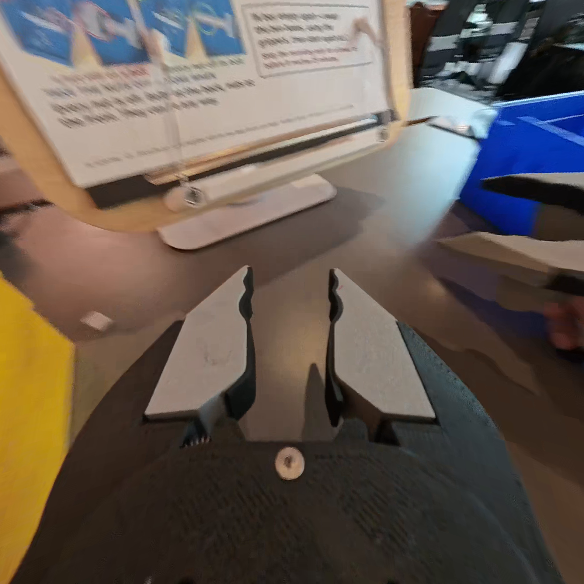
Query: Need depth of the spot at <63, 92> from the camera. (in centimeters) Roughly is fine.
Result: 14
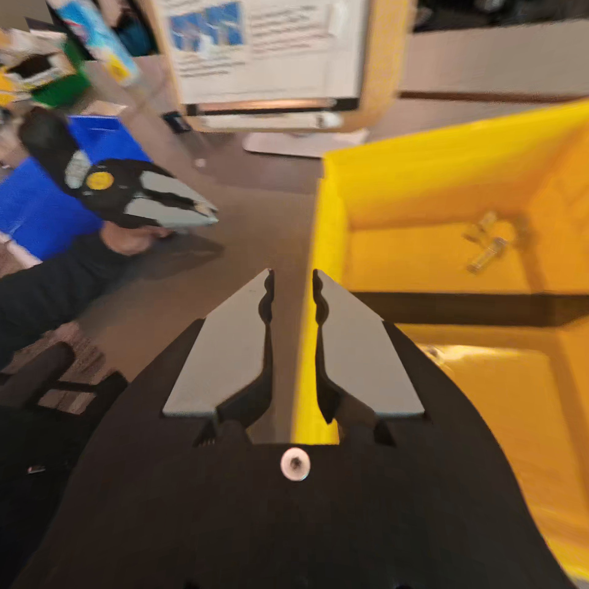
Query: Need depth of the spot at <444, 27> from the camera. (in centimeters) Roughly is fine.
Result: 121
